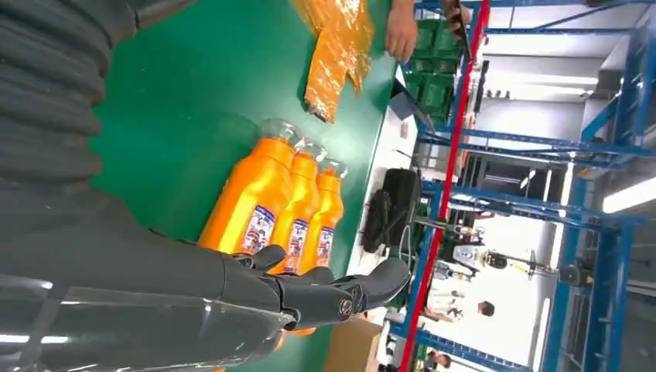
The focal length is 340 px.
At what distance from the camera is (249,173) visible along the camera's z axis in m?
0.36

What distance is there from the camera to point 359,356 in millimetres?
865

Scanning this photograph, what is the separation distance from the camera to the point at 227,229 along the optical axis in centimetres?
34.4

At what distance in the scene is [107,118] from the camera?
0.797 feet

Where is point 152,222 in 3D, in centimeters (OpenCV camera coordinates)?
(-15.7, 3.1, 29.7)

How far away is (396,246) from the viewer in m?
1.01

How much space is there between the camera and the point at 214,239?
340 mm

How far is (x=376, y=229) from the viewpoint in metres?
0.92

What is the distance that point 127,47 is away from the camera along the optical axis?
24.8 centimetres

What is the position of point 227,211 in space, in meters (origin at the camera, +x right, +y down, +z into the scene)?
(-0.105, 0.024, 0.346)

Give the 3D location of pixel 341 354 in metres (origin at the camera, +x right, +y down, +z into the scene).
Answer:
(0.035, 0.438, 0.880)

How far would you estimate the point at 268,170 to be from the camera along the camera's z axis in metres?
0.37
